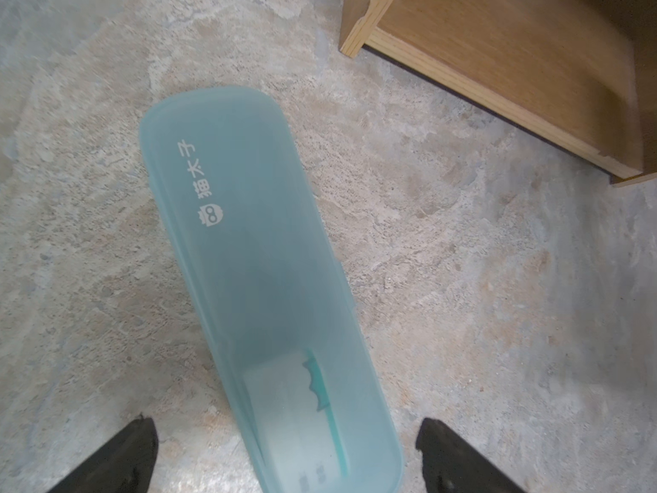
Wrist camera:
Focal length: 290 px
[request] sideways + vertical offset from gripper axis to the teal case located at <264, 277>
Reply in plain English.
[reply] Shift 1.2cm to the left and 2.0cm up.
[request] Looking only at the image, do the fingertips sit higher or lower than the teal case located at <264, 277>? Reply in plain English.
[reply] The fingertips are lower in the image.
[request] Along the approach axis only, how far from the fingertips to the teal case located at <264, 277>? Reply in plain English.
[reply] The teal case located at <264, 277> is 6.0cm ahead.
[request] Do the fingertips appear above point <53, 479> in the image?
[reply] Yes.
